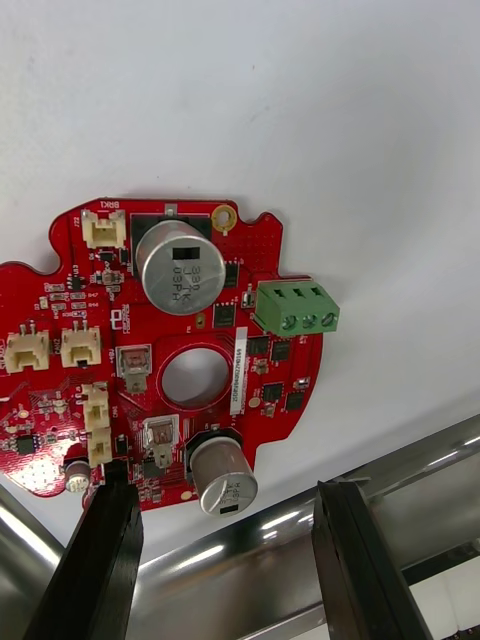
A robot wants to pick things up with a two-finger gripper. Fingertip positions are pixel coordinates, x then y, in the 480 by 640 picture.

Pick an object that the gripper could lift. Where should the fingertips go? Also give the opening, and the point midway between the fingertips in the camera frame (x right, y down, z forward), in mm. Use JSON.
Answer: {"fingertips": [[151, 490], [276, 435]], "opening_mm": 39, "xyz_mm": [-4, 43, 112]}

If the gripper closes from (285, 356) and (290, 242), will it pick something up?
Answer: Yes

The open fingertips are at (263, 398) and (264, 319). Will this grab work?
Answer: No

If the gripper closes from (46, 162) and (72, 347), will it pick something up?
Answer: No

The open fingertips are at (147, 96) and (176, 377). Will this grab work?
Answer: Yes

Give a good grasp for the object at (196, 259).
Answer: [[146, 163], [154, 337]]

